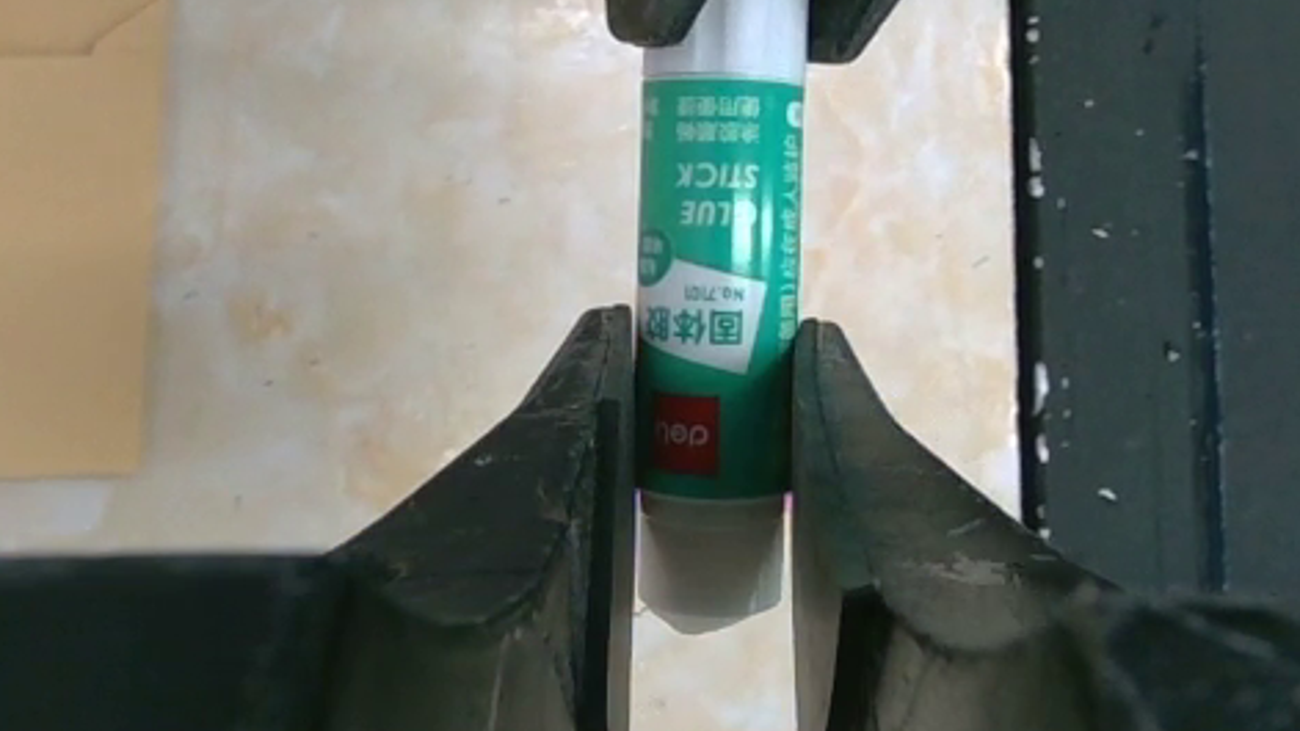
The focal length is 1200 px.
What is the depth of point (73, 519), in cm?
25.9
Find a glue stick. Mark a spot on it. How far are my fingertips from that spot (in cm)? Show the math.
Where the fingertips would meet: at (712, 354), depth ≈ 14.9 cm
Glue stick: at (730, 75), depth ≈ 13.3 cm
Forward = object depth − fingertip depth = 13.3 − 14.9 = -1.6 cm
Right of the fingertips ≈ 0.2 cm
Down from the fingertips ≈ -3.3 cm
Total distance = √(forward² + right² + down²) = √((-1.6)² + 0.2² + (-3.3)²) = 3.7 cm
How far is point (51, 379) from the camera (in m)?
0.260
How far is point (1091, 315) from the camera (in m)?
0.356
